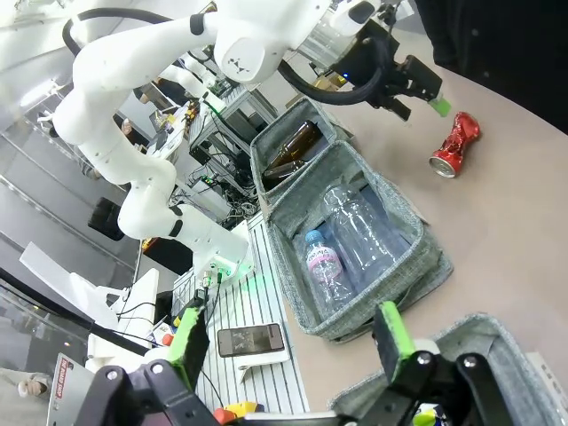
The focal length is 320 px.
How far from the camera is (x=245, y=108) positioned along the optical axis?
8.567 feet

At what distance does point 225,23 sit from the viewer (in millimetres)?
361

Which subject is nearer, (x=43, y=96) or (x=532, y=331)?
(x=532, y=331)

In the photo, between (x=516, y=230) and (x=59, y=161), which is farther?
(x=59, y=161)

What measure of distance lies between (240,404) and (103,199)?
292.6 cm

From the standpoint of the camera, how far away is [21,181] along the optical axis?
122.75 inches

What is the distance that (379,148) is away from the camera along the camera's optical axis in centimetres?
66.1

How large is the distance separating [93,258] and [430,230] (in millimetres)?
4344

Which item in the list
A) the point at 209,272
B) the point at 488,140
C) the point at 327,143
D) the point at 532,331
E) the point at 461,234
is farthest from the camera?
the point at 209,272

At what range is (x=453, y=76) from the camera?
62.3 centimetres

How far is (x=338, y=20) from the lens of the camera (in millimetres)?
328

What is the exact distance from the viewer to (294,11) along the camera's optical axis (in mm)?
325

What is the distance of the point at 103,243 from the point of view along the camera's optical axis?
397.4cm

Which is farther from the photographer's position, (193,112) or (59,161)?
(59,161)

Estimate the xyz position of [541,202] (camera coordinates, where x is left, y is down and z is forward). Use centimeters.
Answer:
(-37.3, -2.6, 35.8)

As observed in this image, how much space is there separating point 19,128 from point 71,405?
4210 millimetres

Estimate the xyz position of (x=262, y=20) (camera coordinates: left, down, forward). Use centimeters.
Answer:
(2.8, -24.4, 33.8)

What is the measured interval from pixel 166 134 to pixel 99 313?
2.132 meters

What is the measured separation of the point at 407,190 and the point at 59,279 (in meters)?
1.162

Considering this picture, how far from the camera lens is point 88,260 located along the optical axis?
3.677m

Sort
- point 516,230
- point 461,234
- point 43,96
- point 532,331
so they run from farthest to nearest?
point 43,96 > point 461,234 > point 516,230 > point 532,331

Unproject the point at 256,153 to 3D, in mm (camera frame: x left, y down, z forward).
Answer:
(78, -190, 885)

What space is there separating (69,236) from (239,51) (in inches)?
167.04
